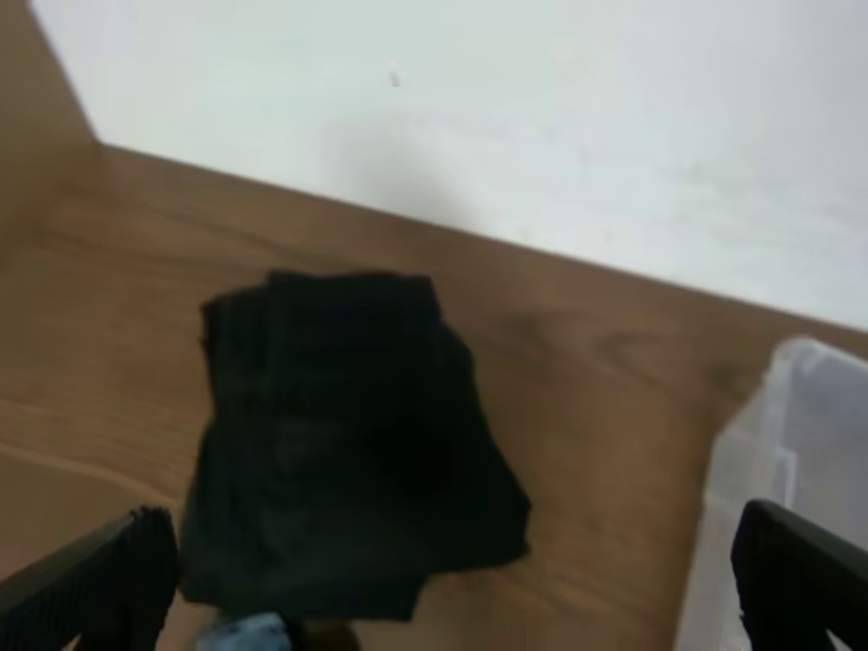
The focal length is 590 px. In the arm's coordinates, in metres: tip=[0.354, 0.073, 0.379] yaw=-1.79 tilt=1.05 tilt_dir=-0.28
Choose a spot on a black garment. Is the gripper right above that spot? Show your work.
Black garment: pixel (339, 434)
Going straight down, the gripper lands: below the picture
Error right in the picture ≈ -0.043 m
Error up in the picture ≈ 0.155 m
Picture right, in the arm's axes = (cos(yaw), sin(yaw)) = (cos(-1.79), sin(-1.79)) = (-0.217, -0.976)
Picture up, in the arm's axes = (-sin(yaw), cos(yaw)) = (0.976, -0.217)
Move = error right · picture right + error up · picture up = -0.043 · (-0.217, -0.976) + 0.155 · (0.976, -0.217) = (0.161, 0.008) m
Target = tip + move = (0.354, 0.073) + (0.161, 0.008) = (0.515, 0.081) m
Distance to move = √(0.161² + 0.008²) = 0.161 m
Lined up (within 0.02 m)? 0.161 ≥ 0.02, so no
